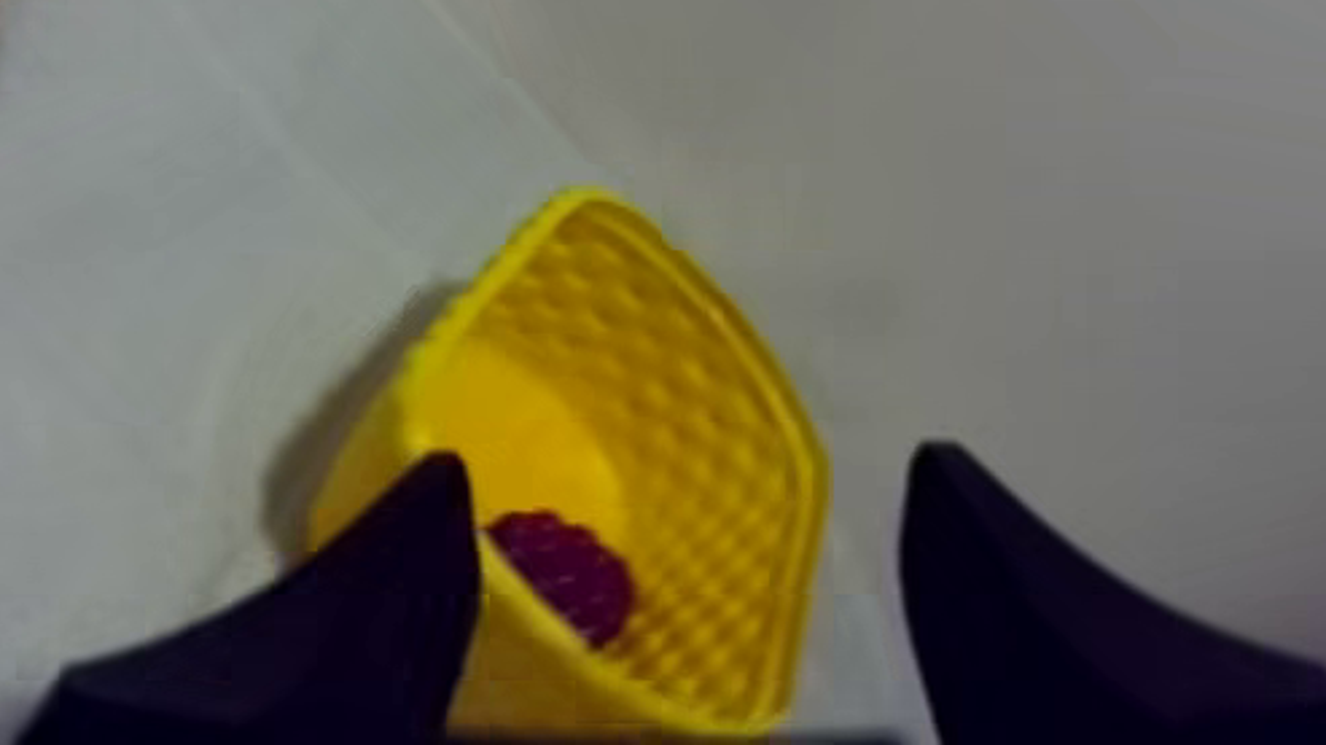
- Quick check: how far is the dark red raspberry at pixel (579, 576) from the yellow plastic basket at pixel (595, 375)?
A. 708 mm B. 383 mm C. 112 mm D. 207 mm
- C.
